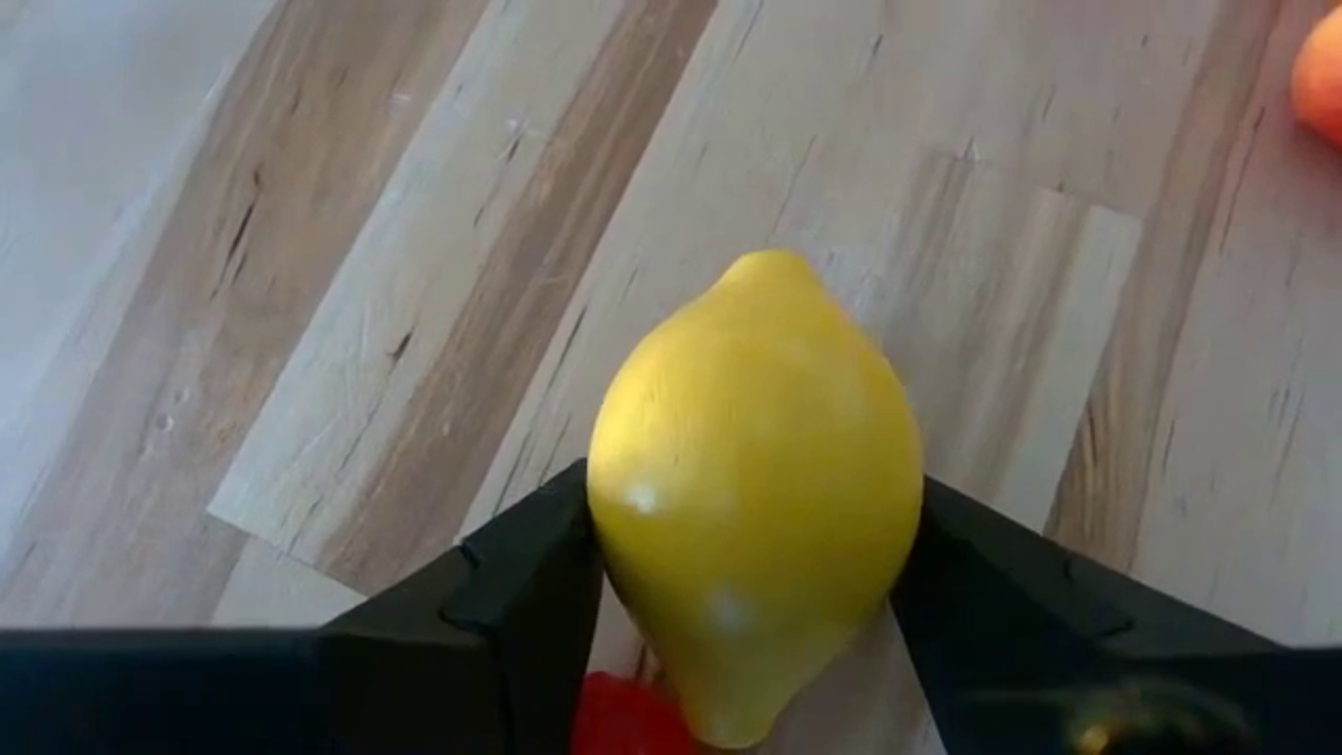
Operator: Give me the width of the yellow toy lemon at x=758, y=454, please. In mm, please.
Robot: 44 millimetres wide.
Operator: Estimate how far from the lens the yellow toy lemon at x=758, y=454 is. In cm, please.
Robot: Roughly 7.6 centimetres.
